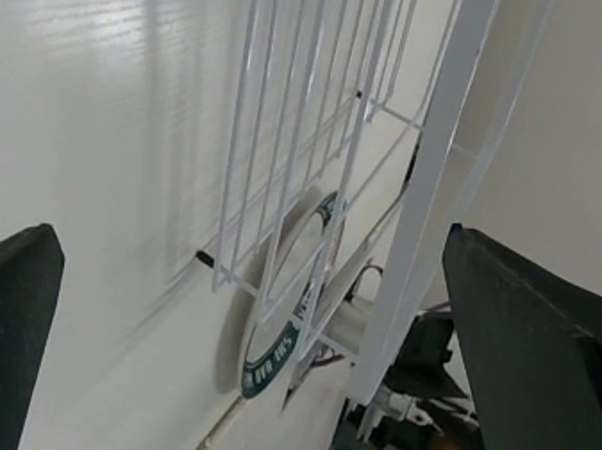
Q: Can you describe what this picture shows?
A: Two dark gripper fingers frame a white wire rack, with a pale round object with a dark green lettered rim behind its bars and some dark clutter at the lower right.
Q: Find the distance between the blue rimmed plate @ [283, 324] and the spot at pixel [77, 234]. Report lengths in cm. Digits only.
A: 35.9
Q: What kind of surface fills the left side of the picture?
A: a plain, glossy white surface
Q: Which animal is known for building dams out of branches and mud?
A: the beaver
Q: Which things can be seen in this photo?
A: white wire rack, round plate-like object, dark gripper fingers, dark clutter
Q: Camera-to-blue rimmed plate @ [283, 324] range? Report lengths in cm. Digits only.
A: 61.1
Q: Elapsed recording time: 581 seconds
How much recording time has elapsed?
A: The elapsed recording time is 581 seconds.
